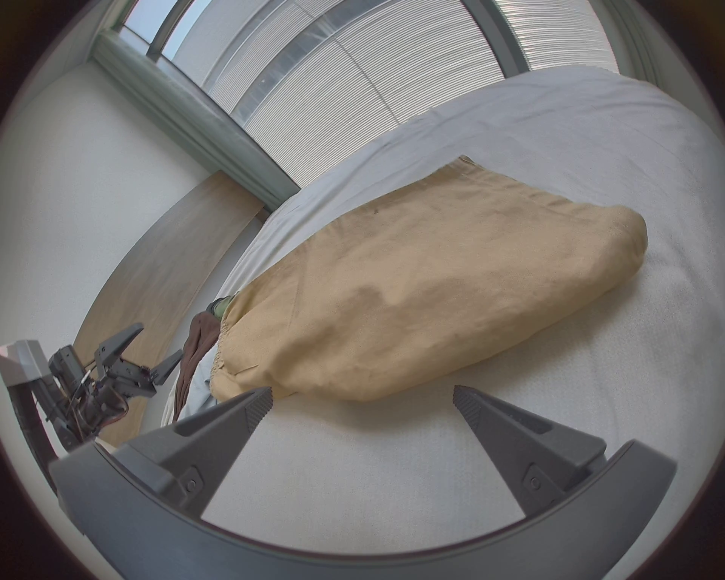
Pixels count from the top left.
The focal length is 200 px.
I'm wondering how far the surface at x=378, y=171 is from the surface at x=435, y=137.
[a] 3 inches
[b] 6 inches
b

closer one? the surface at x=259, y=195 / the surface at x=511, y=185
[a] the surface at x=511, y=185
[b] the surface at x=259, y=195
a

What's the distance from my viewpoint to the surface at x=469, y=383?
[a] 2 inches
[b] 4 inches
b

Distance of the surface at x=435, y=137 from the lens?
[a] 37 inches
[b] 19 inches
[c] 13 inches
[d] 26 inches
c

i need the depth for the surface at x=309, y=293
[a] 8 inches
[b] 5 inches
a

